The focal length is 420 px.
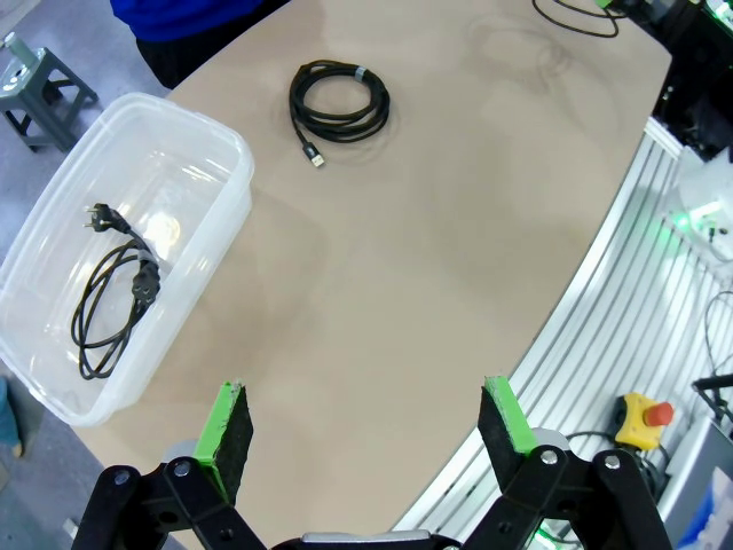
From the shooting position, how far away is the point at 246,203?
457mm

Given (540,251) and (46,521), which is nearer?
(540,251)

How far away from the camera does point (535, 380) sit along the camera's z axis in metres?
0.59

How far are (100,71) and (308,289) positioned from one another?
78.90 inches

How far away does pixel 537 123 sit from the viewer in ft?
1.76

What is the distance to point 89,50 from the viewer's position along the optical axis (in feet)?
5.35

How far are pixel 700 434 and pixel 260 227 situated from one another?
30.88 inches

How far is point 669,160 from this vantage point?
0.72 meters

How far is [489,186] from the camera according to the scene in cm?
50.5

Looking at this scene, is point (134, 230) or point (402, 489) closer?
point (402, 489)

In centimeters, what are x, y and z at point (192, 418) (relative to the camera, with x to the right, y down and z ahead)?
(-19.2, 15.3, 42.2)

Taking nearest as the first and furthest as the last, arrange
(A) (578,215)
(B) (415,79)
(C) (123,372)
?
(C) (123,372) → (A) (578,215) → (B) (415,79)

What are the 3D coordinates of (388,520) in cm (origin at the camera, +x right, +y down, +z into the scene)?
(2.7, 26.1, 40.3)

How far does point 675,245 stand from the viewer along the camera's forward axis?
66.6cm

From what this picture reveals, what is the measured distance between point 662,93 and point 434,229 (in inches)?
71.72

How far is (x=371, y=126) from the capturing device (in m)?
0.51

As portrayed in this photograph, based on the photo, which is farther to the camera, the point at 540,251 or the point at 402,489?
the point at 540,251

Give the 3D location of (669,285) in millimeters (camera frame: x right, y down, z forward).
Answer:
(586, 7, 645)

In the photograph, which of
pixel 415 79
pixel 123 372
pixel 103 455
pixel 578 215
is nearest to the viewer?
pixel 123 372

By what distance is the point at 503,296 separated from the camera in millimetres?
471

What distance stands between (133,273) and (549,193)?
21.25 inches

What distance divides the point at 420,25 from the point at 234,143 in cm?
40.3

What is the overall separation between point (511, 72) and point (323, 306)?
0.46 m
